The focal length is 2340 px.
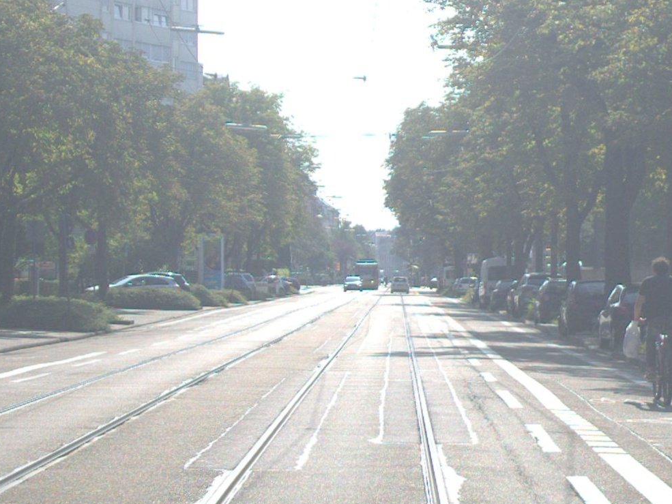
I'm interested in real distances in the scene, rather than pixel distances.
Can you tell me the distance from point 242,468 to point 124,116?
4692 centimetres

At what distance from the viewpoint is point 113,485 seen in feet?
53.8

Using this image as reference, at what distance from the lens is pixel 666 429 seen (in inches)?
886

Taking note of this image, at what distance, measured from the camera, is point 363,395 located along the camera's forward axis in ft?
91.7

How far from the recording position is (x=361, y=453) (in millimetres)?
19360

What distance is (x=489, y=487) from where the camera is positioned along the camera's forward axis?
1625 centimetres

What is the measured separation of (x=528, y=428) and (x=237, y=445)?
3.48 metres

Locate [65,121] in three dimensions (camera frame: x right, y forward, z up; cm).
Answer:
(-707, 6137, 337)

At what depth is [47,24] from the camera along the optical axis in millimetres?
62577

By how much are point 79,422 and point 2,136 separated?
40.0 meters

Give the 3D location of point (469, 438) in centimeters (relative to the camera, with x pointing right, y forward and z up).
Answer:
(121, 2114, -167)

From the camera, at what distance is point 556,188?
79.4 metres

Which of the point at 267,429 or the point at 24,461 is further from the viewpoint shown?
the point at 267,429

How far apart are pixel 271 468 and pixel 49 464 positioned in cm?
174

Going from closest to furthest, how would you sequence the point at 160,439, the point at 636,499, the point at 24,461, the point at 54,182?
the point at 636,499, the point at 24,461, the point at 160,439, the point at 54,182

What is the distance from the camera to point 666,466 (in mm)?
18191

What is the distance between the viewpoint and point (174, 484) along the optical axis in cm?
1638

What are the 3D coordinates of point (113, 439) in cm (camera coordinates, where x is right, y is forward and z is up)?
(-198, 2090, -166)

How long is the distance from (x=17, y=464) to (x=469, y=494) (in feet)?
13.2

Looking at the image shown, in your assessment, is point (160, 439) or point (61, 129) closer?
point (160, 439)

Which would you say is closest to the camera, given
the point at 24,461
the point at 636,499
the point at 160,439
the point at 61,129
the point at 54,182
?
the point at 636,499

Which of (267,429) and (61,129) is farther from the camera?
(61,129)

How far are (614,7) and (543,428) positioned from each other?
81.8 feet
